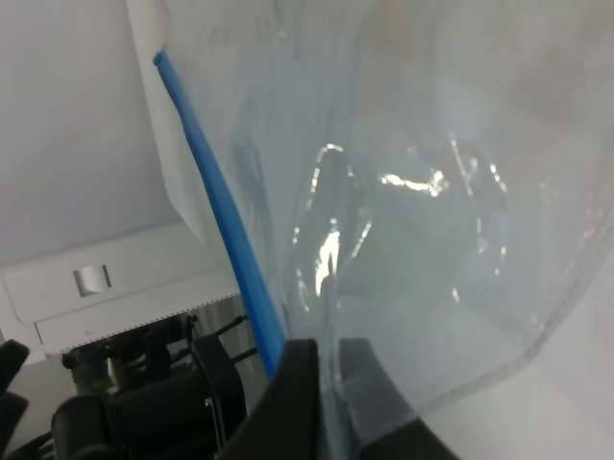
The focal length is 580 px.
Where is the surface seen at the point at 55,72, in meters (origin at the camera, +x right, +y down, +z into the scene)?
(-0.336, -0.210, 0.781)

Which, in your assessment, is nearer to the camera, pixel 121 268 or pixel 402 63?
pixel 402 63

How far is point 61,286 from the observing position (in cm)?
151.9

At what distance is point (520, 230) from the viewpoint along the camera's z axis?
0.731 feet

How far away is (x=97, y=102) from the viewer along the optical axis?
825mm

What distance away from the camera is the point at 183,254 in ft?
5.139

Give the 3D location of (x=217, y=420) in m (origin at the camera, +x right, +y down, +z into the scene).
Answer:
(-0.095, 0.202, 0.616)

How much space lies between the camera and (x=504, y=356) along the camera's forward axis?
23.9 centimetres

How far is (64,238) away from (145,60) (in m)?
0.358

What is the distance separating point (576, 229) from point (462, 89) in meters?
0.071

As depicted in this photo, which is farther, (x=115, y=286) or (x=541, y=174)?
(x=115, y=286)

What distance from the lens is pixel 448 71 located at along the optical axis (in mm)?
238

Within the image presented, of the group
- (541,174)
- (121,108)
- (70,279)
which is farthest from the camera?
(70,279)

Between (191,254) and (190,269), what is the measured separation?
0.177 ft

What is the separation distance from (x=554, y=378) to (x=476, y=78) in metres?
0.117

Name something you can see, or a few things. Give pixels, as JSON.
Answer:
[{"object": "blue strip", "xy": [226, 241]}]

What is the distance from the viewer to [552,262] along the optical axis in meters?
0.212

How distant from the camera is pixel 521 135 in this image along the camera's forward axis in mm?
214
